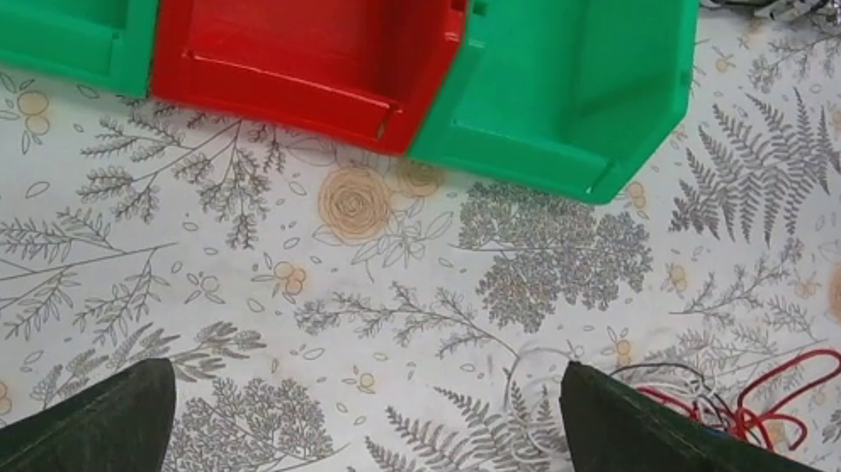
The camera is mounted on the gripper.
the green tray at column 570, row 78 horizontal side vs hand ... right
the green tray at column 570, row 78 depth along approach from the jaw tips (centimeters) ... 26.5
